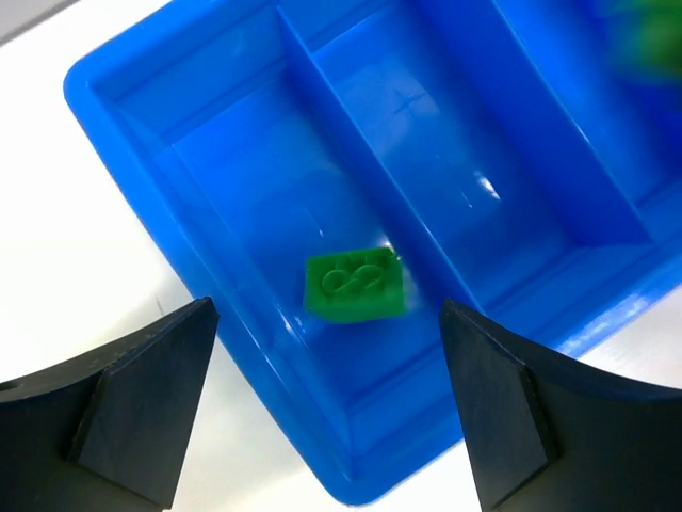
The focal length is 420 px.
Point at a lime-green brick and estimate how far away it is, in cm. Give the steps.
Position in the image: (354, 287)
Edges: (304, 293), (402, 281)
Size in pixels = sqrt((402 - 304)**2 + (293 - 281)**2) = 99 px
True size ~ 4.8 cm
Distance from the camera = focal length * true size / size in pixels = 420 * 4.8 / 99 = 20.4 cm
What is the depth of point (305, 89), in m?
0.228
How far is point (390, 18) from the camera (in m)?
0.238
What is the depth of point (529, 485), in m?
0.080
